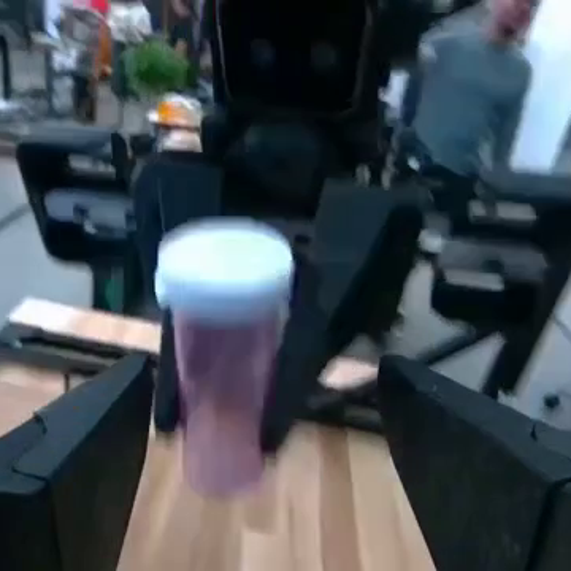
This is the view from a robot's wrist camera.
where's the bottle at [226, 365] from the tool tip, lateral vertical and depth
0.4 inches left, 0.2 inches up and 0.1 inches back
